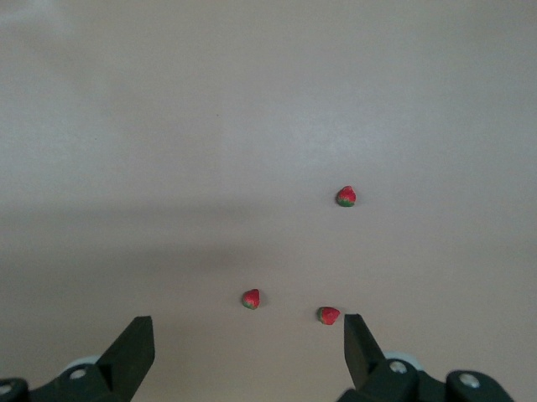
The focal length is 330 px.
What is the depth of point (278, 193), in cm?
59.4
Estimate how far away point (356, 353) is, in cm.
12.8
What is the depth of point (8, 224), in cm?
61.0
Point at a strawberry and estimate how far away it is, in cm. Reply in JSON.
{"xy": [327, 314], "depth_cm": 59.9}
